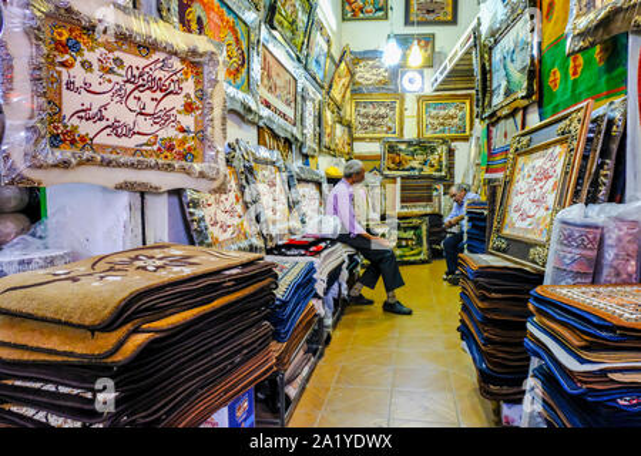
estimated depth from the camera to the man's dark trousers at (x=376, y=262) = 4.3 metres
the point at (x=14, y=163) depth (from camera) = 1.4 metres
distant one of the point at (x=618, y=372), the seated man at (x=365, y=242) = the seated man at (x=365, y=242)
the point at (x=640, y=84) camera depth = 1.7 metres
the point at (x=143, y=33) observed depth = 1.6 metres
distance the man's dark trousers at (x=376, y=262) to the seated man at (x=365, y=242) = 0.3 metres
